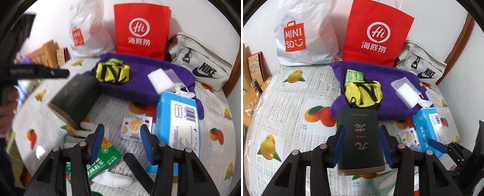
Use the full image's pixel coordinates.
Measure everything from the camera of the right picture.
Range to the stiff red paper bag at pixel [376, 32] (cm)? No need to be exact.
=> 29 centimeters
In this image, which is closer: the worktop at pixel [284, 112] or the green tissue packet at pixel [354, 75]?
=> the worktop
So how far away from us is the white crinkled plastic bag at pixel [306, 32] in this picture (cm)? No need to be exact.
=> 19 centimeters
